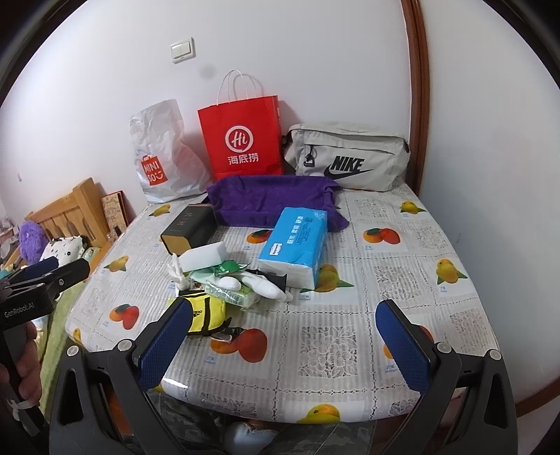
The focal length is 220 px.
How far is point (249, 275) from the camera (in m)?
0.298
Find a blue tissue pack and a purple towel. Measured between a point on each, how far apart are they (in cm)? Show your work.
Blue tissue pack: at (292, 250), depth ≈ 33.5 cm
Purple towel: at (253, 201), depth ≈ 57.4 cm
Difference in the image plane ≈ 15.2 cm
Depth difference = 57.4 - 33.5 = 23.9 cm
Distance = √(difference in the image plane² + depth difference²) = √(15.2² + 23.9²) = 28.3 cm
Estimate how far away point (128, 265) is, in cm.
42.4
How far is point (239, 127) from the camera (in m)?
0.562
